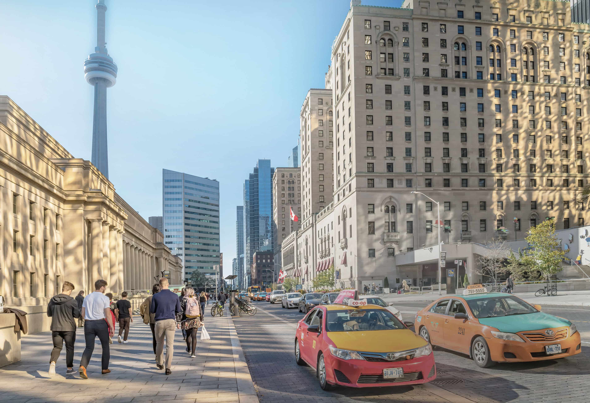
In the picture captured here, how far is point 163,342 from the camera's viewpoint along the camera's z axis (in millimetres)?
10781

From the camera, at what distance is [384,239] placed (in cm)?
7988

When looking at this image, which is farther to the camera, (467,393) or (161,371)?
(161,371)

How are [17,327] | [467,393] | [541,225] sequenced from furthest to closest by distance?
[541,225], [17,327], [467,393]

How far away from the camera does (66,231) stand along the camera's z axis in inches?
1455

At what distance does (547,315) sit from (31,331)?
23.0 meters

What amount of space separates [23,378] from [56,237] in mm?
27415

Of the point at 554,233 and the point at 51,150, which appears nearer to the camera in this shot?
the point at 51,150

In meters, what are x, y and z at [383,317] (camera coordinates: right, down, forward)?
(1.80, 2.34, 10.23)

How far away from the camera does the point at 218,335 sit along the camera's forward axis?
1983cm

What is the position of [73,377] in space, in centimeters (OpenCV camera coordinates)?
(-456, 361, 1039)

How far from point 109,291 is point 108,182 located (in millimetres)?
9977

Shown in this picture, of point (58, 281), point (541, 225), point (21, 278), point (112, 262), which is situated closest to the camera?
point (21, 278)

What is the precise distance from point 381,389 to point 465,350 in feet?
10.5

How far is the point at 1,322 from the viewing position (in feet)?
38.1

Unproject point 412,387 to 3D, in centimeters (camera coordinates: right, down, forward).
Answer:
(211, 334, 909)

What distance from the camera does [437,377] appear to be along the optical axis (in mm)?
9820

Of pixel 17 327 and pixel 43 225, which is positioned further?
pixel 43 225

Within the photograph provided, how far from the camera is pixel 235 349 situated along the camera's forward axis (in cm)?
1458

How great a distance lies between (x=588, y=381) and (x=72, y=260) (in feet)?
114

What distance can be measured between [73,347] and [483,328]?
8.93 meters

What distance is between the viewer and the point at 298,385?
9578 mm

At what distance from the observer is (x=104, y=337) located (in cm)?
1024
